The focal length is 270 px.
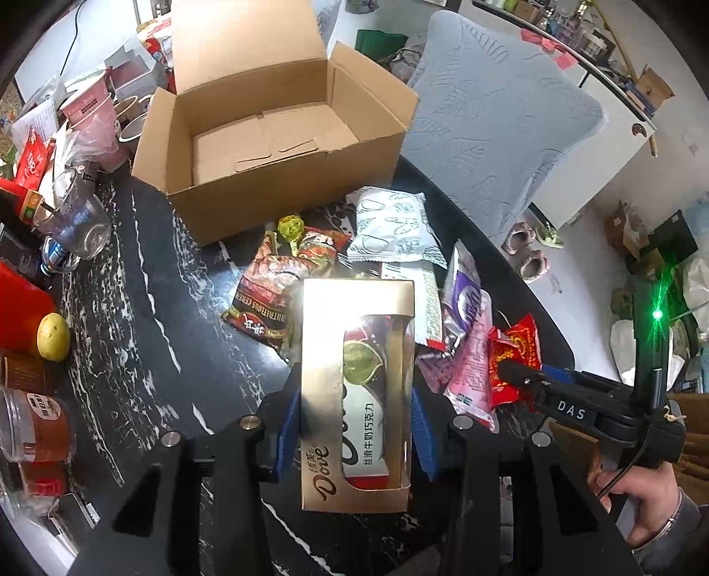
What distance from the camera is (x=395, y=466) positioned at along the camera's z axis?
0.09m

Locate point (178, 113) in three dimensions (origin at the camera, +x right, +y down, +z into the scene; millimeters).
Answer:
(-231, -246, 241)

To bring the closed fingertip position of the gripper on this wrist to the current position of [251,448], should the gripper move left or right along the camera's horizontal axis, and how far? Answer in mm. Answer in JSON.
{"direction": "left", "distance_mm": 29}

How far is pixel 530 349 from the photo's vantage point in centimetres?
21.2

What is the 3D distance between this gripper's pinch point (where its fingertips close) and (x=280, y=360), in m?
0.12

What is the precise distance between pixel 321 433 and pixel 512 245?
1.40 m

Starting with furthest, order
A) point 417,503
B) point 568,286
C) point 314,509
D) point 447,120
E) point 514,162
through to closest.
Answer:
point 568,286 → point 447,120 → point 514,162 → point 417,503 → point 314,509

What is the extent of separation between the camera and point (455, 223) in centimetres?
30.1

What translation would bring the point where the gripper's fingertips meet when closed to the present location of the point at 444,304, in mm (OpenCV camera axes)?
(75, -31, 84)

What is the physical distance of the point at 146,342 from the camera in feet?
0.70

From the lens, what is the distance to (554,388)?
0.13 meters

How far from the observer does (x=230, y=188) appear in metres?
0.20

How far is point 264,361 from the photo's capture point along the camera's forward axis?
0.734 ft

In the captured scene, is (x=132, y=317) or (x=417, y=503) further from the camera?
(x=132, y=317)

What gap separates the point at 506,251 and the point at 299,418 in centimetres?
137.9

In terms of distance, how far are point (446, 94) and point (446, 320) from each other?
1.810ft

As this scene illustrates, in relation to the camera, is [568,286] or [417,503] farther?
[568,286]

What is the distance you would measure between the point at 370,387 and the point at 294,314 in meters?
0.12

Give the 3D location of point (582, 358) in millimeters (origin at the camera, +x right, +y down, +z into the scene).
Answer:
(1206, 308, 1031)

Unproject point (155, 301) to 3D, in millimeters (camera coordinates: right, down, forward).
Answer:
(-205, 2, 229)

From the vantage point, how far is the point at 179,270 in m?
0.24

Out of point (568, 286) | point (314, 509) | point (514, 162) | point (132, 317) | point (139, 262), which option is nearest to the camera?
point (314, 509)

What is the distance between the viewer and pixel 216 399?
0.21m

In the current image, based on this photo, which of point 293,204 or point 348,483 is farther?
point 293,204

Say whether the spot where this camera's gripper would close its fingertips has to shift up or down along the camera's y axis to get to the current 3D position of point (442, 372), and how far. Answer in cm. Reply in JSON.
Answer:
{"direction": "down", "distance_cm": 2.6}

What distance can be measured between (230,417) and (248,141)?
1.124 ft

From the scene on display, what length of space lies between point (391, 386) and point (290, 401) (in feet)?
0.12
